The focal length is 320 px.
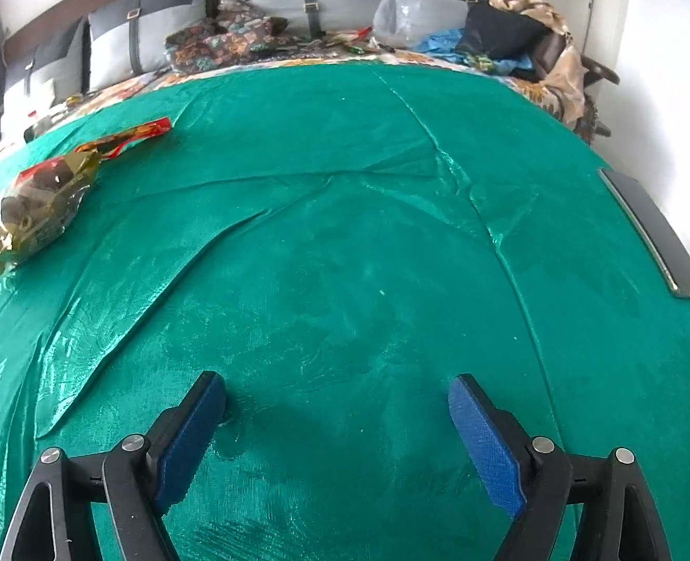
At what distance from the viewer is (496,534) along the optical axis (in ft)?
0.256

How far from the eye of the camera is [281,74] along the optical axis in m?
0.390

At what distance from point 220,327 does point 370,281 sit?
0.230ft

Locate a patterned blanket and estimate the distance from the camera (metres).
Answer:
[228,39], 0.707 metres

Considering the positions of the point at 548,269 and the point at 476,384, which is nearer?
the point at 476,384

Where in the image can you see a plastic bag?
(400, 8)

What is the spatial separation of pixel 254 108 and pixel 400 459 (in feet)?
1.092

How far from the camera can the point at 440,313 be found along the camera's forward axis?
138 mm

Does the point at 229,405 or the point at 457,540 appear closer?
the point at 457,540

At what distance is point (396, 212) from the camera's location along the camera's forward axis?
180 mm

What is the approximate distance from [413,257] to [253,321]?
0.083m

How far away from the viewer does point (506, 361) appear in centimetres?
12.2

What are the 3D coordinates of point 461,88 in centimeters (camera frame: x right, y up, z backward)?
(16.4, 26.8, -37.0)

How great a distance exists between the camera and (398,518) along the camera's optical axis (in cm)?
8.5

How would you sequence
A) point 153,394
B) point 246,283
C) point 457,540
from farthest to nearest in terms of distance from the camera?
point 246,283
point 153,394
point 457,540

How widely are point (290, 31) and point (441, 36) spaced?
541 millimetres

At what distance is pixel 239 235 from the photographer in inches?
6.58

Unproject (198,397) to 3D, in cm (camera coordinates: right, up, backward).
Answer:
(-4.6, -3.7, -8.9)

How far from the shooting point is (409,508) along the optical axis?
0.087 metres

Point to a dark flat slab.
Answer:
(655, 233)
